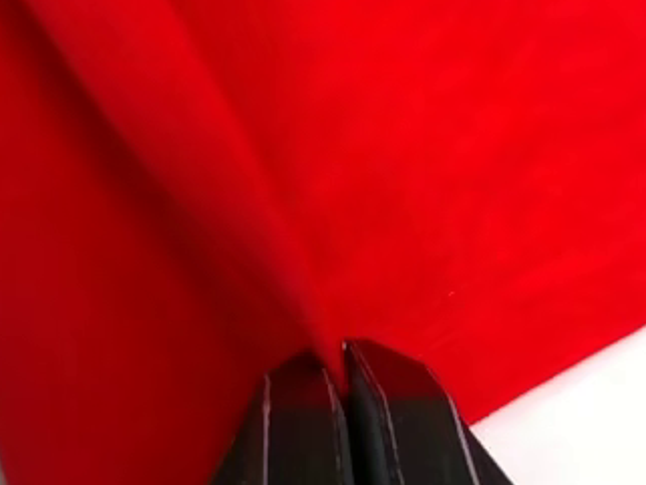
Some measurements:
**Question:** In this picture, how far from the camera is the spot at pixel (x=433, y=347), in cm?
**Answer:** 10.6 cm.

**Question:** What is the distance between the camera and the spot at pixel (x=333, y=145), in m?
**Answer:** 0.115 m.

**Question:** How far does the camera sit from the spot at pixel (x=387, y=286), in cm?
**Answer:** 10.9 cm.

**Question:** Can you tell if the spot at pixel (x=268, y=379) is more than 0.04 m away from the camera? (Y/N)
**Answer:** Y.

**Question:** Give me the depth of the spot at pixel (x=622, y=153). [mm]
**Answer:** 127 mm.

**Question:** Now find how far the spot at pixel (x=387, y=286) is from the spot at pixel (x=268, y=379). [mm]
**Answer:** 32 mm.

